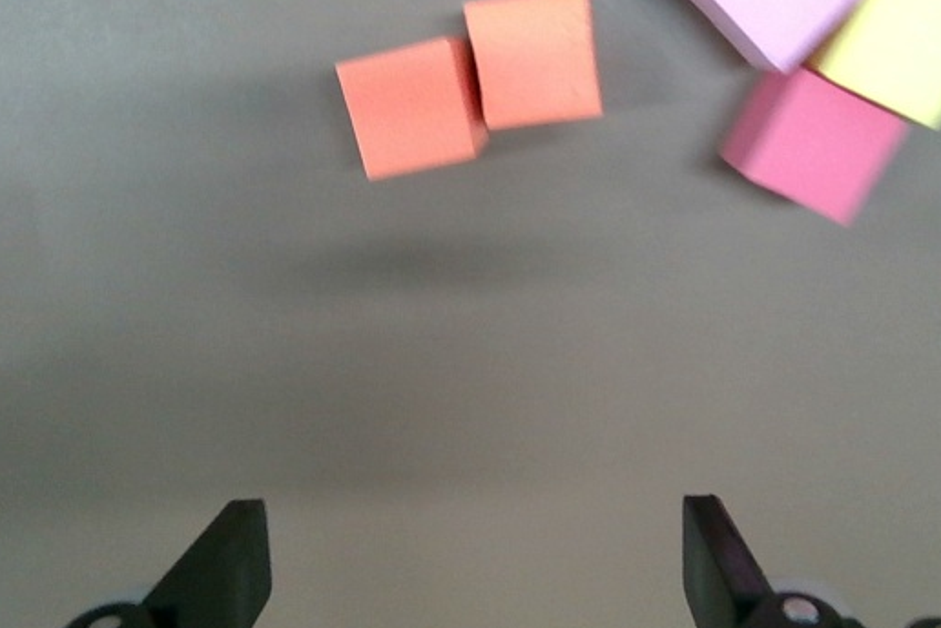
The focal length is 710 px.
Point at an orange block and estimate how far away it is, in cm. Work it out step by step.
Location: (529, 37)
Edge pixels: (476, 67), (594, 50)
Apparent size = sqrt((594 - 476)^2 + (67 - 50)^2) = 119 px
True size: about 5.9 cm
Depth = focal length * true size / apparent size = 710 * 5.9 / 119 = 35.2 cm
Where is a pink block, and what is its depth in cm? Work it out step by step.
Location: (805, 141)
Edge pixels: (745, 108), (880, 176)
Apparent size = sqrt((880 - 745)^2 + (176 - 108)^2) = 151 px
True size: about 7.9 cm
Depth = focal length * true size / apparent size = 710 * 7.9 / 151 = 37.1 cm
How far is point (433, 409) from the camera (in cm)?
47.5
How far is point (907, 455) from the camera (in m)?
0.463
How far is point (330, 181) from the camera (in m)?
0.433
